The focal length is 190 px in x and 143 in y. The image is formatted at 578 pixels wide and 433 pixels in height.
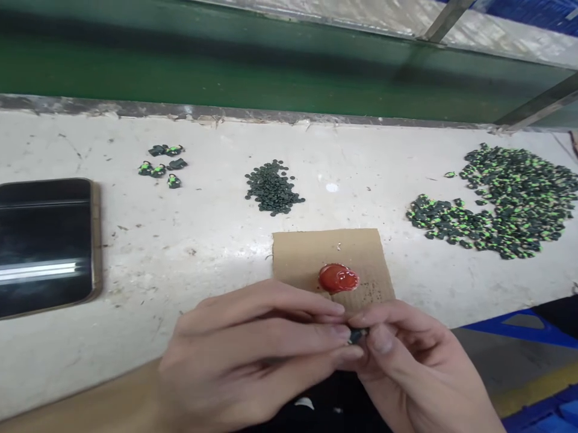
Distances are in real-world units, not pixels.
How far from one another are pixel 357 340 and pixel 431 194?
302mm

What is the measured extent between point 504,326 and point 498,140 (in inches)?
36.96

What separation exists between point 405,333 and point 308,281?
4.06 inches

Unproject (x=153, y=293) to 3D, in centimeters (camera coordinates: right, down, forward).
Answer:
(-13.2, 9.8, 18.6)

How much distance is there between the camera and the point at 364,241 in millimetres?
240

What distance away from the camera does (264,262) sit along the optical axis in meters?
0.214

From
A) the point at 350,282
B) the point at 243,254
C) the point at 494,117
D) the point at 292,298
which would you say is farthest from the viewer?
the point at 494,117

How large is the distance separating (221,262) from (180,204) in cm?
10.2

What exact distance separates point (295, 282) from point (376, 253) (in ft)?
0.375

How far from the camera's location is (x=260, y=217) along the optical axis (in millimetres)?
234

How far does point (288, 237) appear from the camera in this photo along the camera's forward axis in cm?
22.8

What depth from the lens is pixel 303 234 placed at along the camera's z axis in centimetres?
23.2

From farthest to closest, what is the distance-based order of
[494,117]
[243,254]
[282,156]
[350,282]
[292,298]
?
[494,117], [282,156], [243,254], [350,282], [292,298]

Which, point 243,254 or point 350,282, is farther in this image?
point 243,254

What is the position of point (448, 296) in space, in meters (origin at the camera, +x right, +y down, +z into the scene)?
(0.201, 0.134, 0.230)

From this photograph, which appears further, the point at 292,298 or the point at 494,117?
the point at 494,117

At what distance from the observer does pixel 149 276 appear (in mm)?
191

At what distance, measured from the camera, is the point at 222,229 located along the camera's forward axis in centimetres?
21.8

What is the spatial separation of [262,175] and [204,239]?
0.128m

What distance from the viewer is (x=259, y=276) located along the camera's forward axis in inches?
8.16

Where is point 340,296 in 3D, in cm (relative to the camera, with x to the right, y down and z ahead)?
(5.8, 11.8, 20.8)

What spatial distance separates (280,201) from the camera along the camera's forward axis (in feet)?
0.784

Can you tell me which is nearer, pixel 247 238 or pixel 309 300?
pixel 309 300
